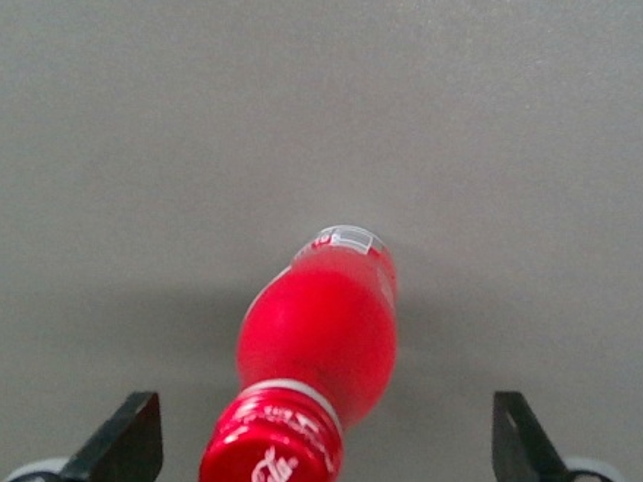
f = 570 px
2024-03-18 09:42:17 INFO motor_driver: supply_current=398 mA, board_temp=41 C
Is the coke bottle at (317, 354) within a radius of 0.01 metres around the gripper fingertips? True or false?
False
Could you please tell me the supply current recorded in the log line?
The supply current recorded is 398 mA.
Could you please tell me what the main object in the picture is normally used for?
Holding a drink
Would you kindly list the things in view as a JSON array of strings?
["red bottle", "black gripper jaws", "grey surface"]
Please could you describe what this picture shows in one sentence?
A red bottle with white lettering is on a plain grey surface, with a dark gripper jaw on either side of the view.
